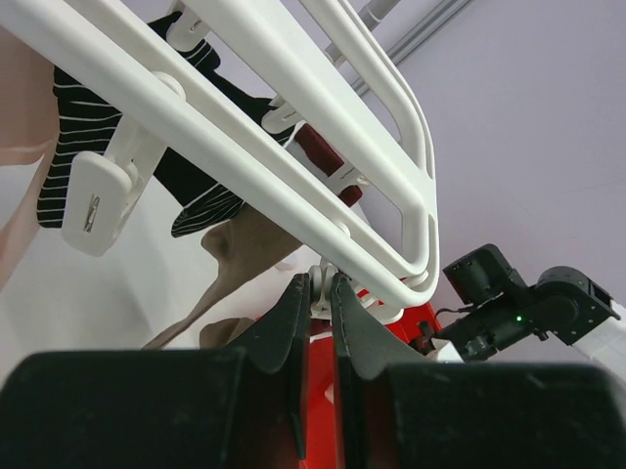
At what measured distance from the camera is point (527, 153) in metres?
0.713

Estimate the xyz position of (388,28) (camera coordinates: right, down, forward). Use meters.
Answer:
(0.141, -0.413, 0.757)

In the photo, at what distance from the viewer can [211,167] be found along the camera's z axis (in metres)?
0.103

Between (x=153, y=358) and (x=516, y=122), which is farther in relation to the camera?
(x=516, y=122)

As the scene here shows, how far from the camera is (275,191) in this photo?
111 millimetres

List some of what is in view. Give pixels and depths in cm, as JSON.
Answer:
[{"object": "small white clip", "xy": [321, 289], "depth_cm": 14.4}]

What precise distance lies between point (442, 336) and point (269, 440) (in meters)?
0.441

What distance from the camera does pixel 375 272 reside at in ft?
0.464

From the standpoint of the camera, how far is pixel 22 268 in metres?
0.387

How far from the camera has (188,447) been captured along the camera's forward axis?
0.106 feet

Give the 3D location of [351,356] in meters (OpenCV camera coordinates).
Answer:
(0.006, 0.023, 0.073)

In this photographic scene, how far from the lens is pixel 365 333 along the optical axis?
0.088 m

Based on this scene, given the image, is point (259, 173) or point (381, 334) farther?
point (259, 173)

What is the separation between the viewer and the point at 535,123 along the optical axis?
2.291 ft

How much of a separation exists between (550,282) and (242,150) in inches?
16.54

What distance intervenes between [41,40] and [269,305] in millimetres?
526

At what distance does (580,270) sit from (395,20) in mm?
588

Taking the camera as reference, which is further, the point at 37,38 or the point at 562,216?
the point at 562,216
